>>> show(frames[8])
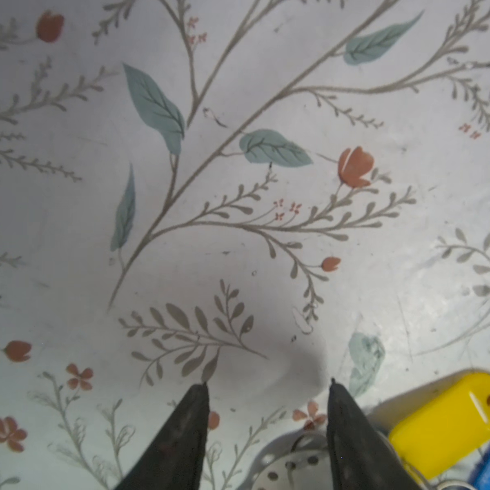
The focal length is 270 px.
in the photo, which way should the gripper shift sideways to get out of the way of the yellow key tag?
Left
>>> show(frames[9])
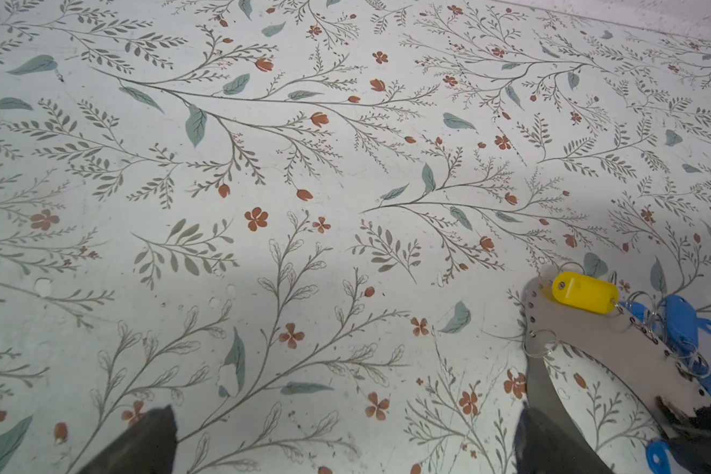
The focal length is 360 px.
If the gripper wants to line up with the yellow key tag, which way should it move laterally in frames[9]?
Right
